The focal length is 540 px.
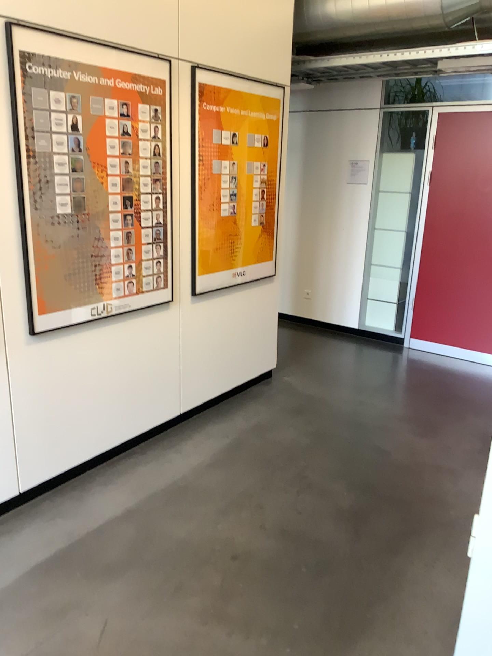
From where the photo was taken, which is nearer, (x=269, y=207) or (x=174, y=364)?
(x=174, y=364)

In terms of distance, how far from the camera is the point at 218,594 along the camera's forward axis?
212 centimetres

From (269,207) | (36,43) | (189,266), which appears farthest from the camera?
(269,207)

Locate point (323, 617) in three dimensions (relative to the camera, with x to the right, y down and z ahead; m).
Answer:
(0.29, 1.11, 2.03)

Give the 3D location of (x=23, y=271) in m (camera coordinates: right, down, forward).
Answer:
(-0.98, -0.22, 2.40)

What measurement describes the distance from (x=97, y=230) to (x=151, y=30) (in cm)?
105

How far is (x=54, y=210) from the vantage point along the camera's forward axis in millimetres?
2441

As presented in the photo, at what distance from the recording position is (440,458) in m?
3.19

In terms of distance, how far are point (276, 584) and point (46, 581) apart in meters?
0.92

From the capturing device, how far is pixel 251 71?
3402mm

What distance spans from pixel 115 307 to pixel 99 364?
31 centimetres

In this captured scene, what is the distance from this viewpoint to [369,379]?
438cm

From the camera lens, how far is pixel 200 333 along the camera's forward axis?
3541 millimetres

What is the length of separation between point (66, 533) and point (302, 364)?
264cm

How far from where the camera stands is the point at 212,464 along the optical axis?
3.05 metres

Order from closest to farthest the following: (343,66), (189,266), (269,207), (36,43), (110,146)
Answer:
(36,43) → (110,146) → (189,266) → (269,207) → (343,66)

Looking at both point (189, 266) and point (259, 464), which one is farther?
point (189, 266)

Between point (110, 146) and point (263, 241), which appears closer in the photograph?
point (110, 146)

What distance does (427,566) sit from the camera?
2.31 metres

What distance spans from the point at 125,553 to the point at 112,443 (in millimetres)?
820

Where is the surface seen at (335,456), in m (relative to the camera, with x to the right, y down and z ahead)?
(0.53, 0.79, 3.18)

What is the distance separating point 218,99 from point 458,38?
188 centimetres

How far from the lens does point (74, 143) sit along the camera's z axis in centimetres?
247
